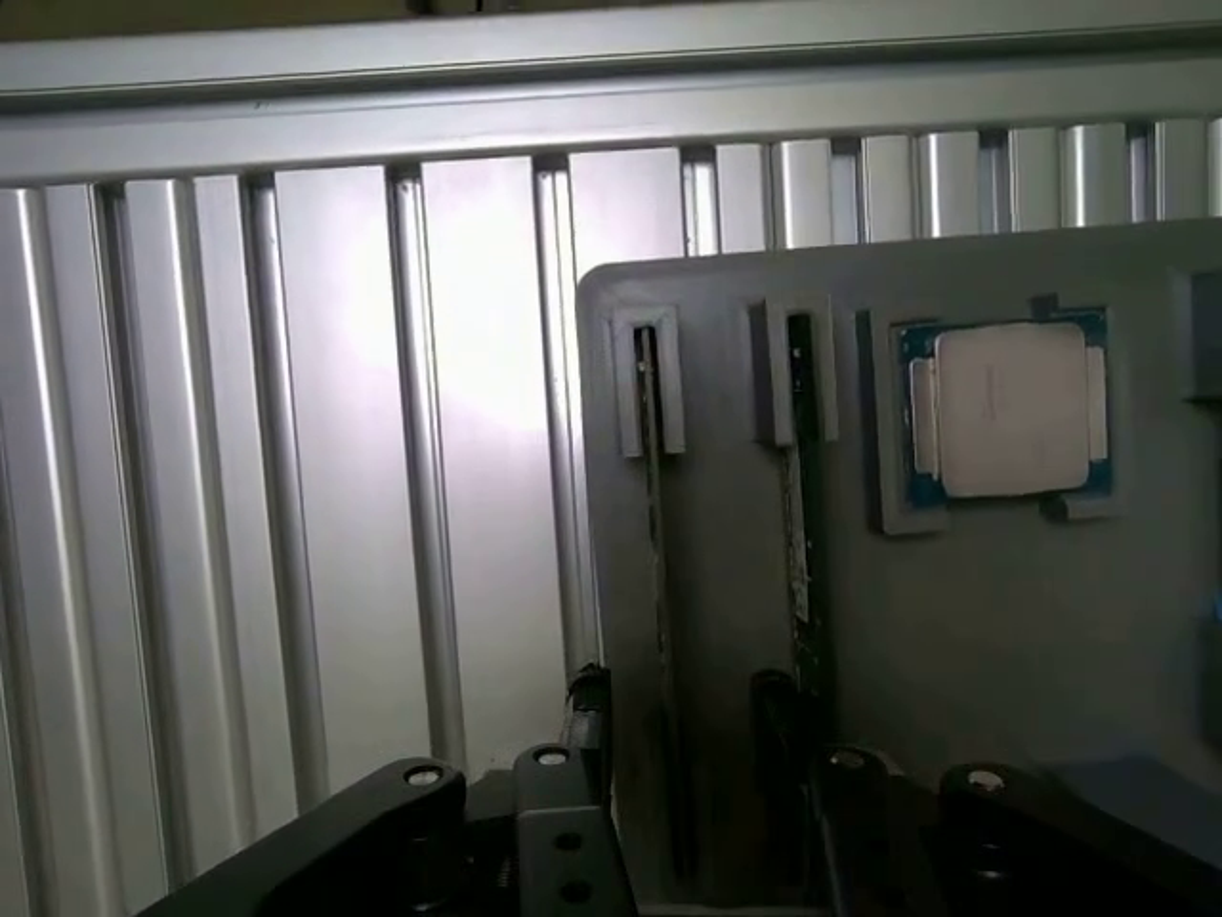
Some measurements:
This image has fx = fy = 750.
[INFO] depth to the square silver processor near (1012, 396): 18.4 centimeters.
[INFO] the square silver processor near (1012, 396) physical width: 4.8 centimeters.
